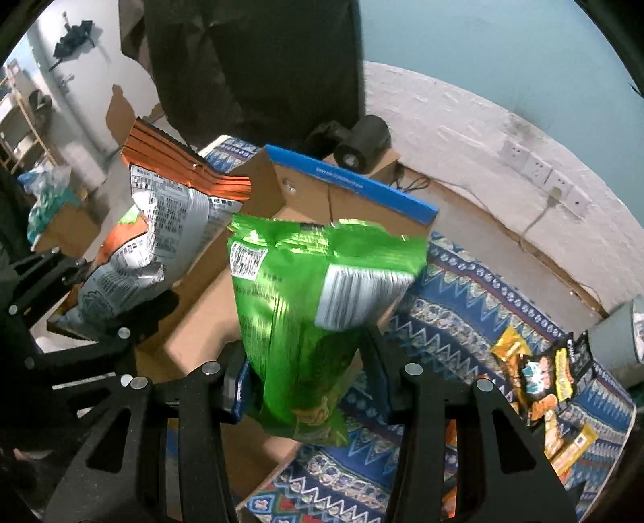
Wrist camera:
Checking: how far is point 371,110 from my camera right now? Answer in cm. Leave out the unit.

76.1

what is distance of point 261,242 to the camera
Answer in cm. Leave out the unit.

9.0

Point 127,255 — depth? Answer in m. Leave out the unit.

0.096

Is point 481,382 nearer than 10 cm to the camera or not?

yes

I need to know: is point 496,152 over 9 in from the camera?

yes

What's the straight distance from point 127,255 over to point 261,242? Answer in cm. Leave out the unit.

7.1

